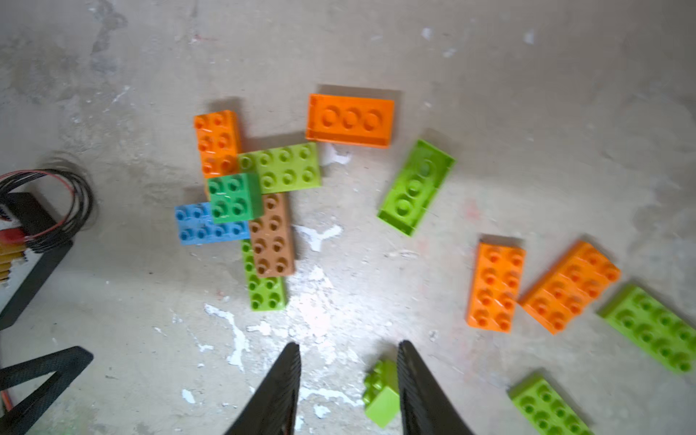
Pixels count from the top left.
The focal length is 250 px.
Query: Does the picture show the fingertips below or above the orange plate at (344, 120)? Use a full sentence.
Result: In the picture, the fingertips are below the orange plate at (344, 120).
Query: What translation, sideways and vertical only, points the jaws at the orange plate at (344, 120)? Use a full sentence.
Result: The gripper is lined up with the orange plate at (344, 120) once it moves 3 millimeters left and 66 millimeters up.
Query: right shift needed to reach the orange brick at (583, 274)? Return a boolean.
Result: True
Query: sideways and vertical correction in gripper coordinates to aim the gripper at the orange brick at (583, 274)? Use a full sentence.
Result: To line the gripper up with the orange brick at (583, 274) in its own frame, it should move 174 millimeters right and 28 millimeters down.
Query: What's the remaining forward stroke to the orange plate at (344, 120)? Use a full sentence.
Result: Along the tool axis, the orange plate at (344, 120) sits beyond the tool tip by 134 millimeters.
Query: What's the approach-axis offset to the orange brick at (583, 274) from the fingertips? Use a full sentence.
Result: The forward offset of the orange brick at (583, 274) from the gripper's fingertips along the gripper's pointing direction is 82 millimeters.
